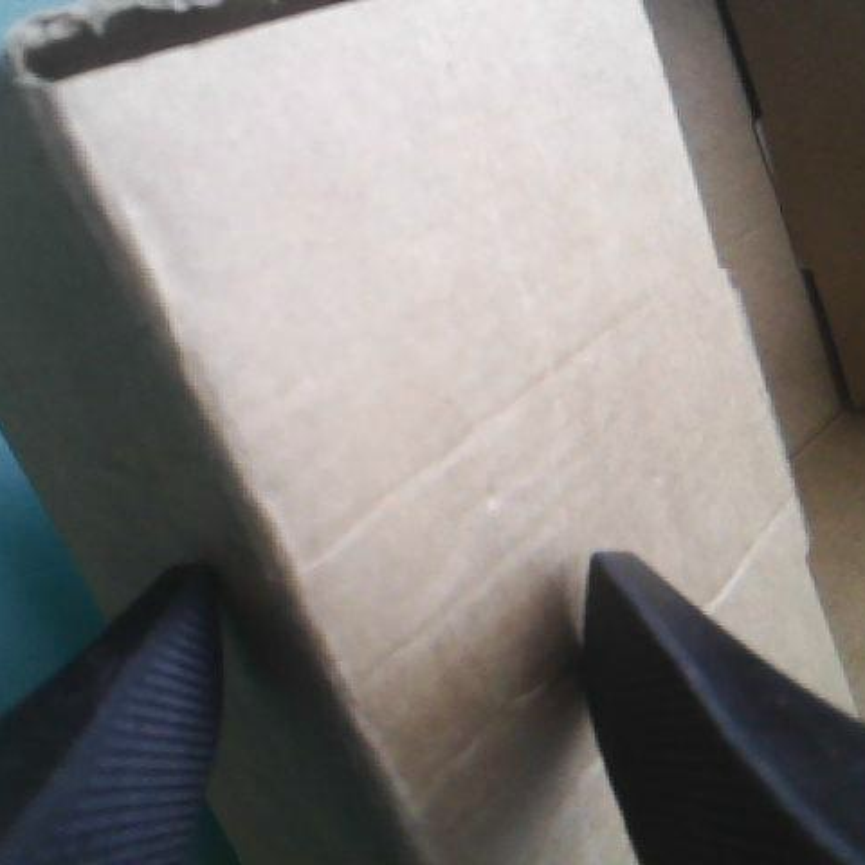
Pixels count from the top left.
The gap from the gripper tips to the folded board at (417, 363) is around 3.5 cm.
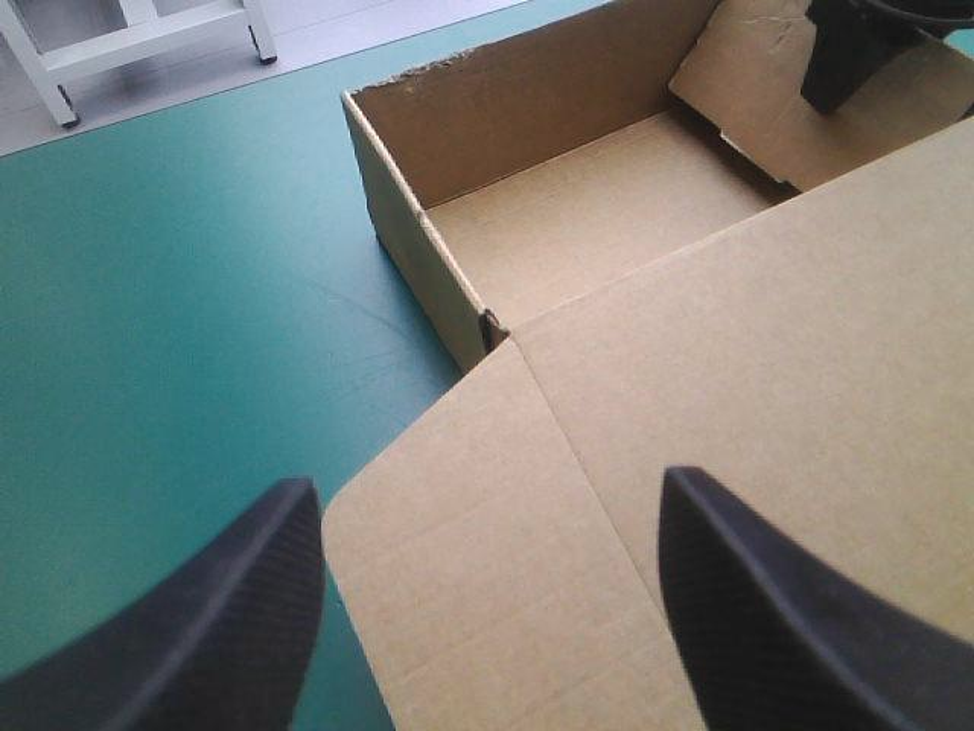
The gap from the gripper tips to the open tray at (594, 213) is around 36.5 cm.
